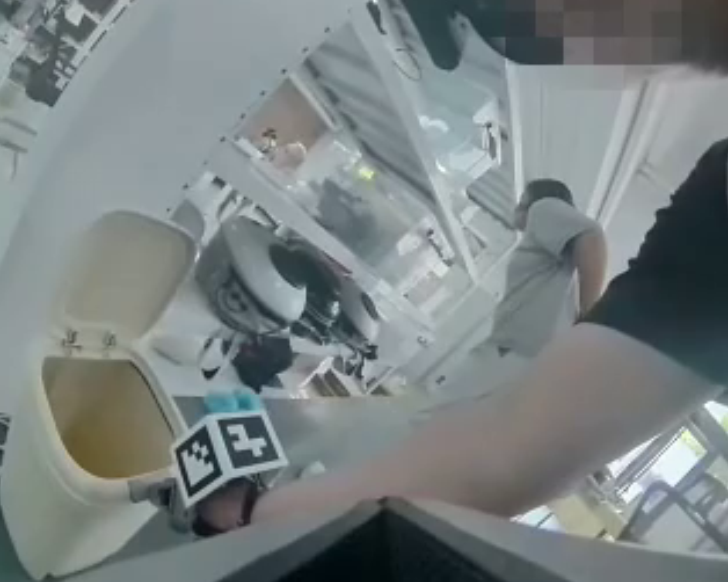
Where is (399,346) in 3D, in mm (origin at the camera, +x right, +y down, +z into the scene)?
(223, 342, 2127)

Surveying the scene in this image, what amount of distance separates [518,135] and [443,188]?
0.47m

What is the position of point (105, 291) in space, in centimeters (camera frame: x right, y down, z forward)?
(-38.1, -0.8, 45.1)

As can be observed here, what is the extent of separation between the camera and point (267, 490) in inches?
11.31

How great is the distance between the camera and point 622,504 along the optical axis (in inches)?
65.29

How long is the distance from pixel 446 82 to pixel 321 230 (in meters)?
0.78

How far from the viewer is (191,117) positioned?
0.51m

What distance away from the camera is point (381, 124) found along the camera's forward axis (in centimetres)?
125.0

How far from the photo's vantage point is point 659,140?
4.00 m

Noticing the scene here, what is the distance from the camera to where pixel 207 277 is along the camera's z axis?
1.11m

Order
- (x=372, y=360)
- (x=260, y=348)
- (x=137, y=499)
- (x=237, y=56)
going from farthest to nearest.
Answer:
(x=372, y=360) → (x=260, y=348) → (x=237, y=56) → (x=137, y=499)

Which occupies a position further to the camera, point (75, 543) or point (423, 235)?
point (423, 235)

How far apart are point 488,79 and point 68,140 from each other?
134.7cm

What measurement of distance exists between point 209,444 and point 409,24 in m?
1.70

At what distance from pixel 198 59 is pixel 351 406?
202.4 cm

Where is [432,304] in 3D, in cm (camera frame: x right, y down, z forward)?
(43.8, 8.5, 221.2)

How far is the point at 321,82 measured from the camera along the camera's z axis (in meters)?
1.31

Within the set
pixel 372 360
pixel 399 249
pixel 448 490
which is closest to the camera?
pixel 448 490

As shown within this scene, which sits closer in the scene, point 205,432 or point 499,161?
point 205,432

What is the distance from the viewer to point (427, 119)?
1.22m

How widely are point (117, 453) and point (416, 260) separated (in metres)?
1.19

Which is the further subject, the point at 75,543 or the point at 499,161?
the point at 499,161

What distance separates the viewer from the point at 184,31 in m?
0.42
